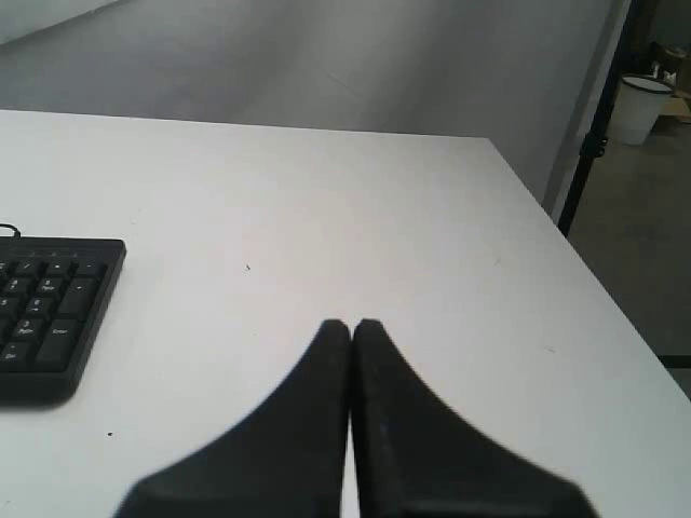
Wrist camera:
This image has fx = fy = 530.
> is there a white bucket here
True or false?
true
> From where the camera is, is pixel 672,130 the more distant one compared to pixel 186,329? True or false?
true
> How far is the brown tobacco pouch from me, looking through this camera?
not in this picture
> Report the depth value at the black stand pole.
0.789 m
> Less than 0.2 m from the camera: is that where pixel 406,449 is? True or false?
true
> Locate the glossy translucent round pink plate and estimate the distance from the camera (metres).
not in view
